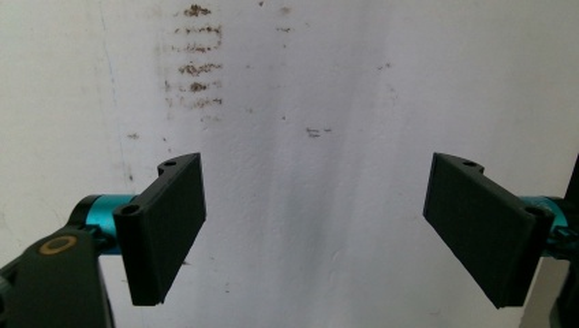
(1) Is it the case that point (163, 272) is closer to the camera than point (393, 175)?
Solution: Yes.
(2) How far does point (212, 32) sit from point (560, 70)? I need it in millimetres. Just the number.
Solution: 205
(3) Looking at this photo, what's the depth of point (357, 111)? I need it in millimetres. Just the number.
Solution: 186
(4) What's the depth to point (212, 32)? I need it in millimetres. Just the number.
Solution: 182
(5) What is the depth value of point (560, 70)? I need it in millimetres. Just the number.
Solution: 169
